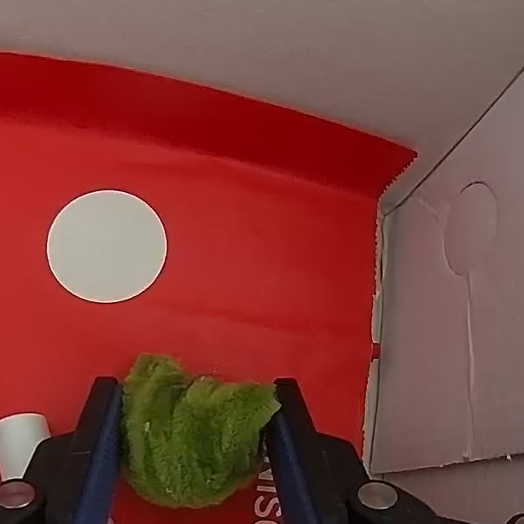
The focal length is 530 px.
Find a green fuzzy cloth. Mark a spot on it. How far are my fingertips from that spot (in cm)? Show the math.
Where the fingertips would meet: pixel (195, 405), depth ≈ 12.9 cm
Green fuzzy cloth: pixel (192, 443), depth ≈ 9.8 cm
Ahead = object depth − fingertip depth = 9.8 − 12.9 = -3.1 cm
Right of the fingertips ≈ -0.1 cm
Down from the fingertips ≈ -0.1 cm
Distance = √(ahead² + right² + down²) = √((-3.1)² + (-0.1)² + (-0.1)²) = 3.1 cm
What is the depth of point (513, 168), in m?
0.098
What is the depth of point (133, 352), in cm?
12.8
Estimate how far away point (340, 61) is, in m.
0.110
